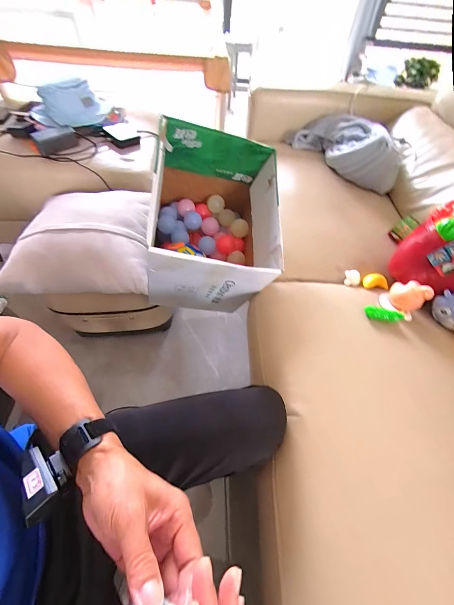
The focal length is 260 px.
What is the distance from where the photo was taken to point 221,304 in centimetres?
77.2

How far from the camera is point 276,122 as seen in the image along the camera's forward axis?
114.7cm

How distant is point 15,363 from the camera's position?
1.057 ft

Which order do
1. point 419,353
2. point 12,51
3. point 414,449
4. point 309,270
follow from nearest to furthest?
point 414,449 < point 419,353 < point 309,270 < point 12,51

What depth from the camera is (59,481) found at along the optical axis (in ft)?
0.852

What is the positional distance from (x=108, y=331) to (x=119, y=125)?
0.771 metres

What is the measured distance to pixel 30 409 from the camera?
0.312 meters

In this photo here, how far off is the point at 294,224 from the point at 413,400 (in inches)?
19.66

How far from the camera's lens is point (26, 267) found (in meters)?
0.673

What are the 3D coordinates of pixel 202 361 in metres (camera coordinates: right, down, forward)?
(-0.093, 0.225, 0.977)

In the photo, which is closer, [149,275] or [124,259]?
[149,275]

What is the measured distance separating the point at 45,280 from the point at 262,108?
1086 millimetres

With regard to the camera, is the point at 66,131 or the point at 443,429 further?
the point at 66,131

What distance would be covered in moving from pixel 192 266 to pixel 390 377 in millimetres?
455

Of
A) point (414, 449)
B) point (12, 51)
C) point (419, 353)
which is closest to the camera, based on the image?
point (414, 449)

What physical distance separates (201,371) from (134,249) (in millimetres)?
517

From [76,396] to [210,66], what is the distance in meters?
1.426

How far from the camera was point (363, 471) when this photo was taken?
0.456 metres

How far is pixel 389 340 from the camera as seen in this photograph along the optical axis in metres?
0.548

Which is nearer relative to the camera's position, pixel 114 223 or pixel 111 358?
pixel 114 223

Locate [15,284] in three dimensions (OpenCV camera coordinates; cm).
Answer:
(-55.9, -4.7, 67.8)

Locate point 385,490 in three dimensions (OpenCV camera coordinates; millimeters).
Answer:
(270, 322, 438)

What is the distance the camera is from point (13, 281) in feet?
2.190
